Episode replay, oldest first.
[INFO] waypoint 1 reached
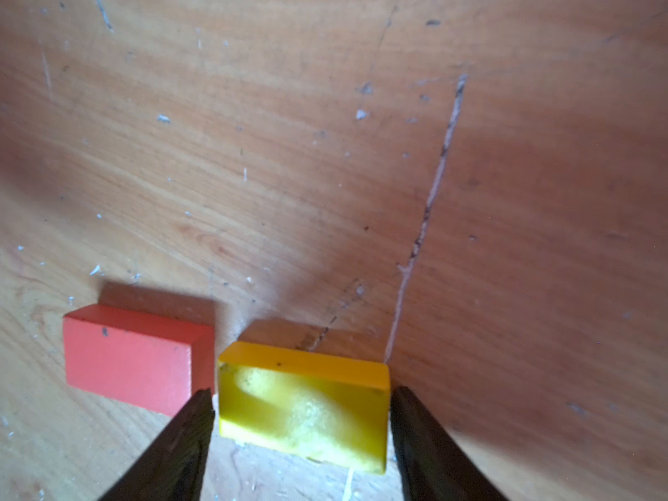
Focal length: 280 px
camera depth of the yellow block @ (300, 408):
9.0 cm
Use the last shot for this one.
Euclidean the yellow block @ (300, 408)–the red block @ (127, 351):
7.1 cm
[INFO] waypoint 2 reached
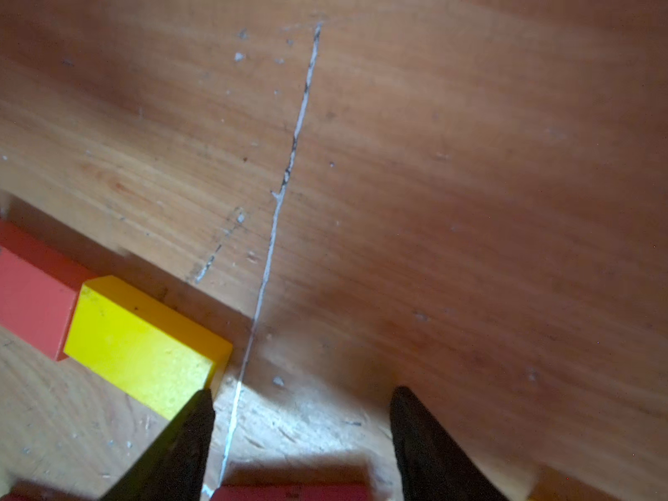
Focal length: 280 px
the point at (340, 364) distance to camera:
10.4 cm
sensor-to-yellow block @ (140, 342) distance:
9.5 cm
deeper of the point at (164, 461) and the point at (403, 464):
the point at (403, 464)
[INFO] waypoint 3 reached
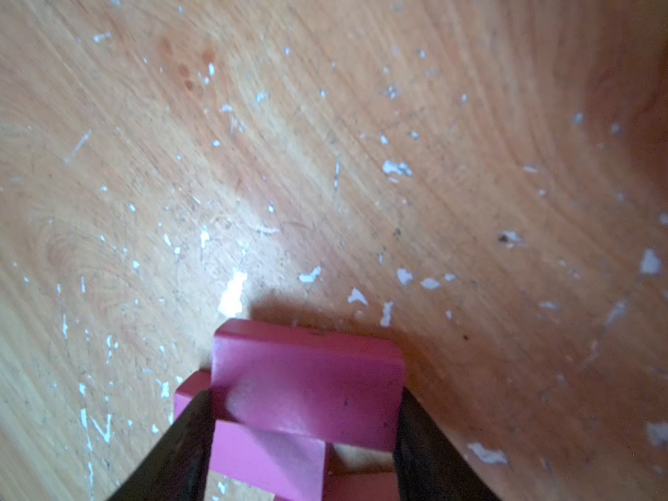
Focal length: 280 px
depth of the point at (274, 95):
9.8 cm
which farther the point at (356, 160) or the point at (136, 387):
the point at (136, 387)
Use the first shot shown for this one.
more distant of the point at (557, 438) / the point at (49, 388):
the point at (49, 388)
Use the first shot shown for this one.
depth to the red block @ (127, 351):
10.1 cm
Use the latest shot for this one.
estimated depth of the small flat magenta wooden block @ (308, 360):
8.5 cm
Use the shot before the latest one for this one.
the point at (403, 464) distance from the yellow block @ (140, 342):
9.6 cm
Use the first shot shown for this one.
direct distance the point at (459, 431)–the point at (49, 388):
19.8 cm
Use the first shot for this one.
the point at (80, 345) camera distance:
10.5 cm
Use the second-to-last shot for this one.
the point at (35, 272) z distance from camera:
9.7 cm
